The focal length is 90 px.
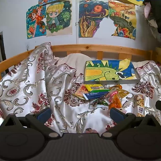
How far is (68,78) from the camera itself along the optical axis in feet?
1.744

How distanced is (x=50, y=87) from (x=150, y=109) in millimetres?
493

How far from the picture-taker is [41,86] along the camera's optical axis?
1.307 ft

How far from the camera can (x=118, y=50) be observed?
698 mm

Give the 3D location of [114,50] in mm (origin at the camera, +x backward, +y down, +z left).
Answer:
(-705, -250, -279)

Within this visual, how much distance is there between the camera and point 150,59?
651 mm

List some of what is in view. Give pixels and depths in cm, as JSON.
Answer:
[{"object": "patterned bedspread", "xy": [22, 89], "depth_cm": 36.1}]

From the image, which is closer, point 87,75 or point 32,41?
point 87,75

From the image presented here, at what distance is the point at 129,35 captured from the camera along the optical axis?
0.678m

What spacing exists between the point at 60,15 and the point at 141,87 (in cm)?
85.7

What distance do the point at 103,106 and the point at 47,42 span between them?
0.683m

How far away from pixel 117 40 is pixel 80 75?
1.563 feet

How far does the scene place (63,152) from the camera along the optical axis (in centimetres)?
4.0

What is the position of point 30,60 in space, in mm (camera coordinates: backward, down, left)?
(-519, -132, 320)

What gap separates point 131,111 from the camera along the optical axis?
1.038ft

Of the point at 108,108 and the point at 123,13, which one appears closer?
the point at 108,108

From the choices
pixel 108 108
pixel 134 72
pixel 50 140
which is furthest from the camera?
pixel 134 72

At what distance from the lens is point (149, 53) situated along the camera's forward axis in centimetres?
64.5
